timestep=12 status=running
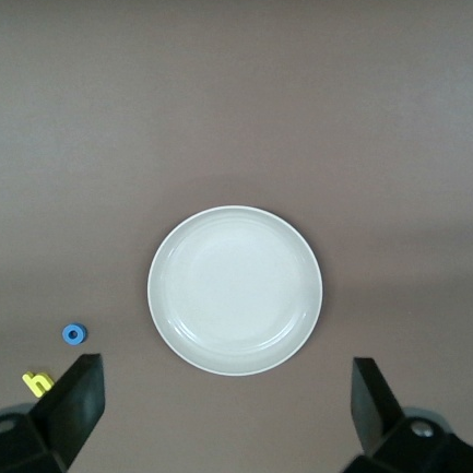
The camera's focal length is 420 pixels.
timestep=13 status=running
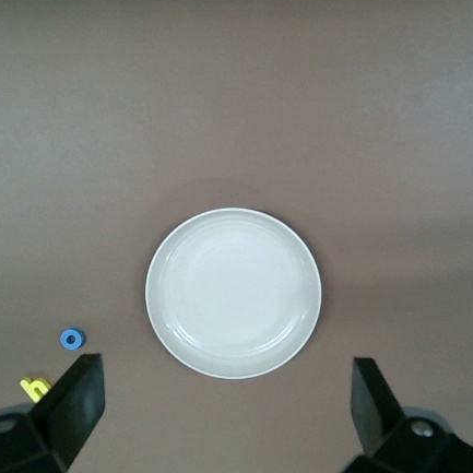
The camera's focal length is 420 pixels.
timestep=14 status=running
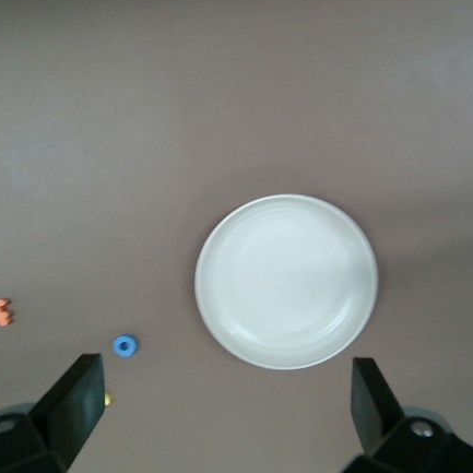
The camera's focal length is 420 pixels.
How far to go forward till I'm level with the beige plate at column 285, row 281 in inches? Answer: The beige plate at column 285, row 281 is 12.4 inches ahead.
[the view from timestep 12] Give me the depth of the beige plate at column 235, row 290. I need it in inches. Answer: About 19.7 inches.
